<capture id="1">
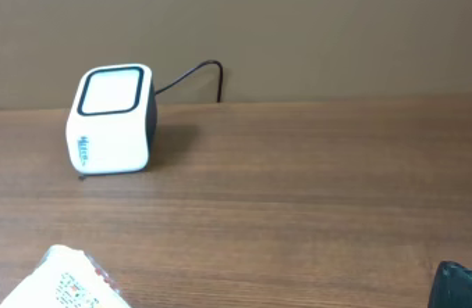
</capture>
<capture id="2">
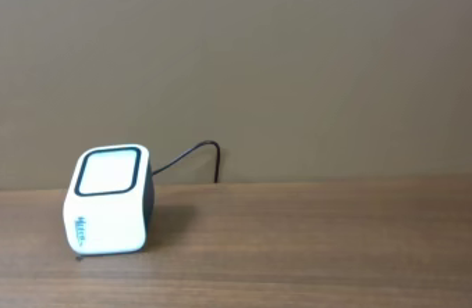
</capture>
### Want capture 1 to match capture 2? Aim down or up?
up

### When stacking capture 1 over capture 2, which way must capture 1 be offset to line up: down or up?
down

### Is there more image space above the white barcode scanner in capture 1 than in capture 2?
no

